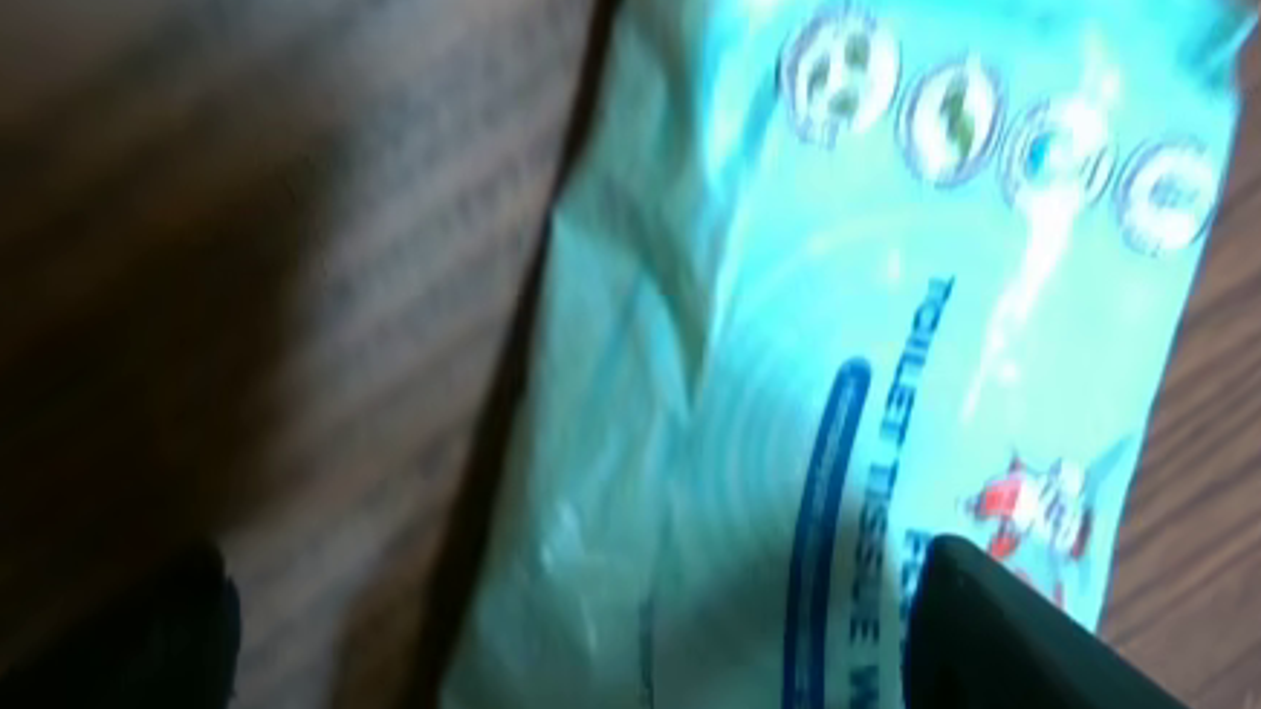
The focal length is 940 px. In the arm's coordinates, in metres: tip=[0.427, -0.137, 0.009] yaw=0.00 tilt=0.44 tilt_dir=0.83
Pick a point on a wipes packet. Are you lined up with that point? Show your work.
Wipes packet: at (880, 218)
Spot straight below the gripper: (511, 593)
Error right in the picture ≈ 0.037 m
Error up in the picture ≈ 0.038 m
Picture right, in the arm's axes = (cos(yaw), sin(yaw)) = (cos(0.00), sin(0.00)) = (1.000, 0.000)
Picture up, in the arm's axes = (-sin(yaw), cos(yaw)) = (0.000, 1.000)
Move = error right * picture right + error up * picture up = 0.037 * (1.000, 0.000) + 0.038 * (0.000, 1.000) = (0.037, 0.038) m
Goal = tip + move = (0.427, -0.137) + (0.037, 0.038) = (0.464, -0.099) m
Length of the move = sqrt(0.037^2 + 0.038^2) = 0.053 m
Lined up (within 0.02 m)? 0.053 >= 0.02, so no
